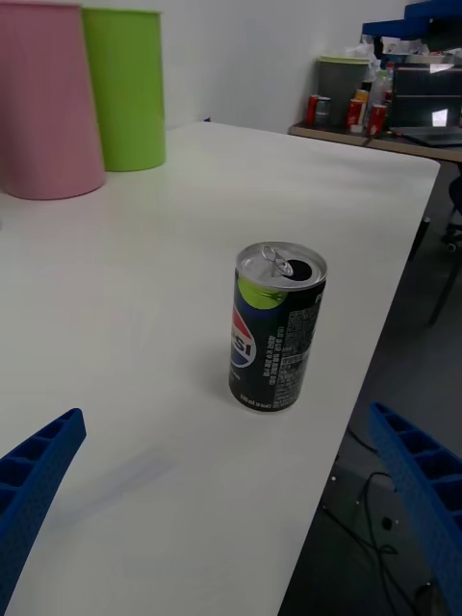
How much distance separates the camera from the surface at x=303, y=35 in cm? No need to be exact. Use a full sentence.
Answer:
From where the picture was taken, the surface at x=303, y=35 is about 133 cm away.
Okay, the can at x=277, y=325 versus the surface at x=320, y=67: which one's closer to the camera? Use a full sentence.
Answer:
Comparing how far the can at x=277, y=325 and the surface at x=320, y=67 are from the camera, the nearer is the can at x=277, y=325.
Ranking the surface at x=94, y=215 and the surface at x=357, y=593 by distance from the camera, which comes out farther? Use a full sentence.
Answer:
Comparing the surface at x=94, y=215 with the surface at x=357, y=593, the object at greater depth is the surface at x=357, y=593.
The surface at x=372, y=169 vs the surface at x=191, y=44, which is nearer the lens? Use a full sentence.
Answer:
Comparing the surface at x=372, y=169 and the surface at x=191, y=44, the smaller distance from the camera belongs to the surface at x=372, y=169.
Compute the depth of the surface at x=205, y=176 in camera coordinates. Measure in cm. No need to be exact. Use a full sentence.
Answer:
The surface at x=205, y=176 appears at a camera distance of 64 cm.
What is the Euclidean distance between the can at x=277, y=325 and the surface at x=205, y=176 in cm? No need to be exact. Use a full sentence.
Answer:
Between the can at x=277, y=325 and the surface at x=205, y=176, the distance is 49 cm.
